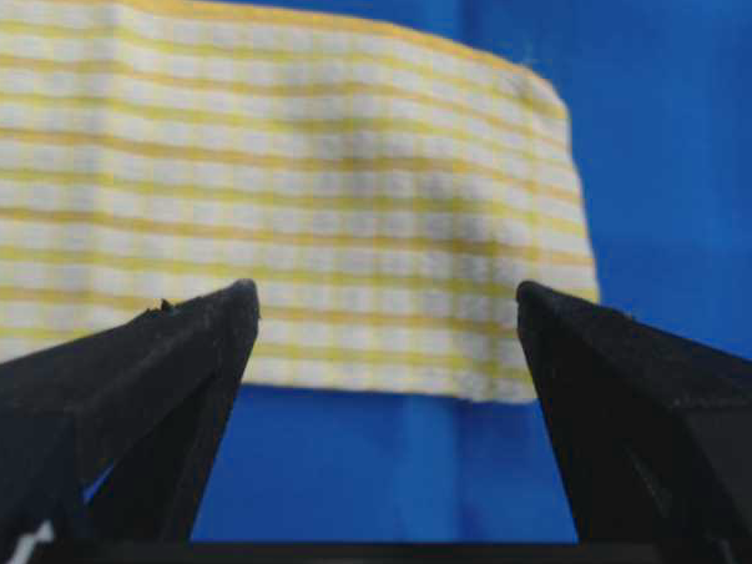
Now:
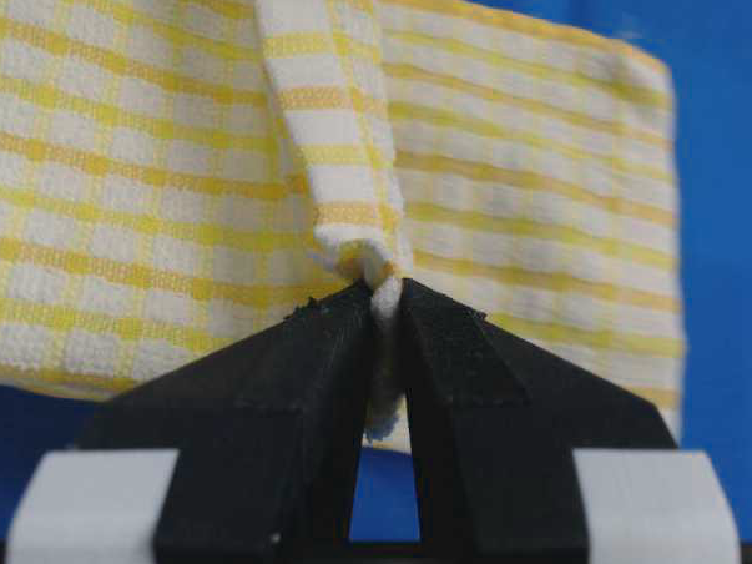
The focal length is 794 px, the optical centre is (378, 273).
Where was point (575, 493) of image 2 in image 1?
on the gripper
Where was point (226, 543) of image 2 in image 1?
on the gripper
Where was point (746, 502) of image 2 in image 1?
hidden
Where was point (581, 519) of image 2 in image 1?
on the gripper
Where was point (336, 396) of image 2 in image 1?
on the gripper
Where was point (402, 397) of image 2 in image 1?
on the gripper
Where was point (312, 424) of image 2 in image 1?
on the gripper
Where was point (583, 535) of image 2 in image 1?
on the gripper
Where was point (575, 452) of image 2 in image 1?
on the gripper
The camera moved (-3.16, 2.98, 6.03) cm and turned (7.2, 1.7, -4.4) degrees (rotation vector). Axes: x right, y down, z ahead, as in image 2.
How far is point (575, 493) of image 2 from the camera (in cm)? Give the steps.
Same point in image 1: it moves with the camera, so can't triangulate
Estimated depth ~ 7.2 cm
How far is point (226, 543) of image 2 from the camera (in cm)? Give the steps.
Same point in image 1: it moves with the camera, so can't triangulate
Estimated depth ~ 6.7 cm
